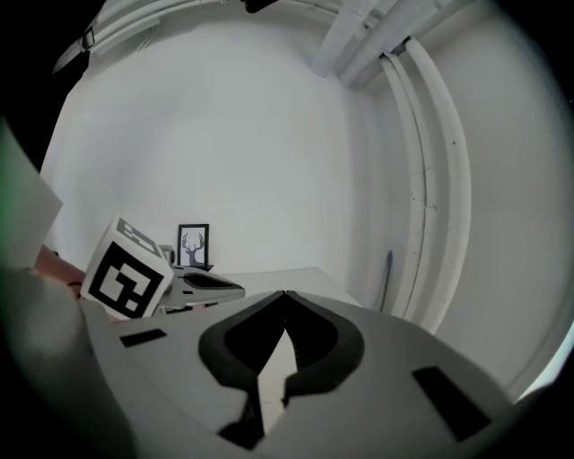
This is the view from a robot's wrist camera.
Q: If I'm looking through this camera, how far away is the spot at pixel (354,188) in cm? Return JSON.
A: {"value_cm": 71.6}
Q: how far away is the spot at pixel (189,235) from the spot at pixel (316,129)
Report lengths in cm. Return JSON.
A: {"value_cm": 83.3}
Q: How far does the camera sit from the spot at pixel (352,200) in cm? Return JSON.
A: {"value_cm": 71.8}
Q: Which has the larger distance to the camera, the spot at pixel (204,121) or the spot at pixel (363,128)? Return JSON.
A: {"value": "spot at pixel (363,128)"}
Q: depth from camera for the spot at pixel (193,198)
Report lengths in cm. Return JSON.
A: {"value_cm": 54.7}
